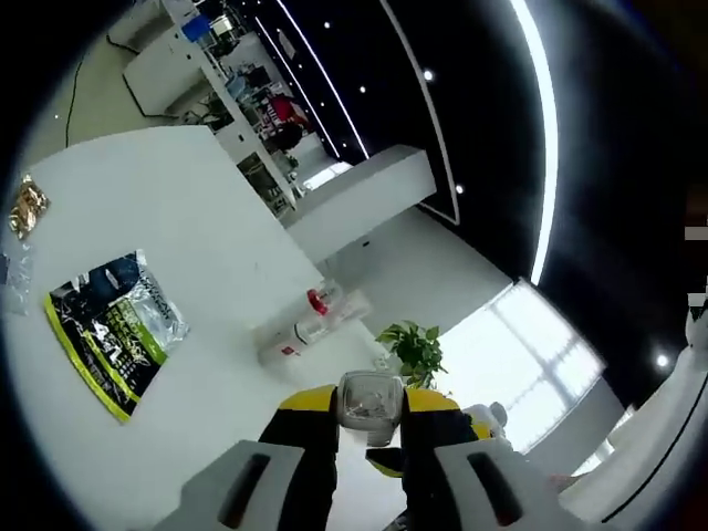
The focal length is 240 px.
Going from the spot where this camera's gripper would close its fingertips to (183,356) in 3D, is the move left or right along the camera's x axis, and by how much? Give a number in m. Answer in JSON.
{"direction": "left", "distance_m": 0.189}

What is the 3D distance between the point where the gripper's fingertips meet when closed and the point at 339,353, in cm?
63.3

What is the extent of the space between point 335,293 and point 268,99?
478.7cm

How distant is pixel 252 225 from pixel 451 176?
2.702 m

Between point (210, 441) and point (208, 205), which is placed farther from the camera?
point (208, 205)

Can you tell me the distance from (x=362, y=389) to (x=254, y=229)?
681 millimetres

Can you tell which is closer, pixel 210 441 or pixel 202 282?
pixel 210 441

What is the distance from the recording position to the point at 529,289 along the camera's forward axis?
7.879ft

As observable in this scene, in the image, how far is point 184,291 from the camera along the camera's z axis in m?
0.237

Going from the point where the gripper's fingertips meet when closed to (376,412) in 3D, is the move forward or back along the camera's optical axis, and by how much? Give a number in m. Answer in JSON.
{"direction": "back", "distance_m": 0.038}

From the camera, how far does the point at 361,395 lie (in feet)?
0.302

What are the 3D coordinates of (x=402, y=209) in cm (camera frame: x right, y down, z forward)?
(50.5, -94.9, 301.2)

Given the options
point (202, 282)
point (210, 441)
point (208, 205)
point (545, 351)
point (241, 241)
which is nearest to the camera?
point (210, 441)

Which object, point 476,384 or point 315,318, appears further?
point 476,384

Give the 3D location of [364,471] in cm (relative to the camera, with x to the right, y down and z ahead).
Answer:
(0.0, 36.7, 33.9)

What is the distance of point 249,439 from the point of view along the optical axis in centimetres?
19.2

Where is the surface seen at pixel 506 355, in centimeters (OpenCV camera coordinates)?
(154.2, 81.8, 211.9)

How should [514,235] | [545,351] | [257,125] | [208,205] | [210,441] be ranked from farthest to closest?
[257,125] → [514,235] → [545,351] → [208,205] → [210,441]

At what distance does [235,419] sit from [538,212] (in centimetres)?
280.6

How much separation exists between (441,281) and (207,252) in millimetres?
2909

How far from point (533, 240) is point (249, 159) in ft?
12.157

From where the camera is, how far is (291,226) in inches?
103.45

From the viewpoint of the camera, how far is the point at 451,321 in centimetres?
259.4

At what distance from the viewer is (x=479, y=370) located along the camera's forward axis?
215.7 cm

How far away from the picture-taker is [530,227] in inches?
84.87

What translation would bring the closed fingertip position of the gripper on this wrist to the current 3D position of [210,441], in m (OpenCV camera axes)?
(-0.142, 0.102, 0.020)

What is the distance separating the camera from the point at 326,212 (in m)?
2.689
